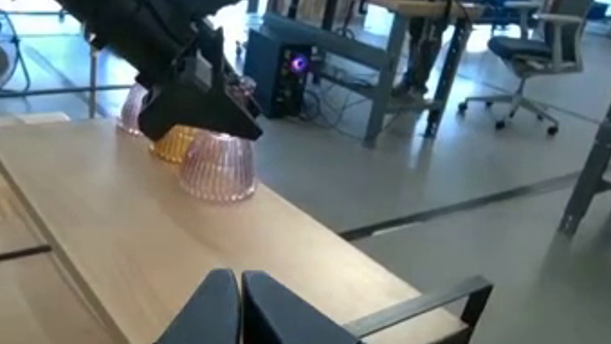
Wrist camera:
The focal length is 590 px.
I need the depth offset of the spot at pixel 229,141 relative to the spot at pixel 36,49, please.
-3.60 m
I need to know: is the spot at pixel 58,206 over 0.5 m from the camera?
no
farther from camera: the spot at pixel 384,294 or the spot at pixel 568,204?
the spot at pixel 568,204
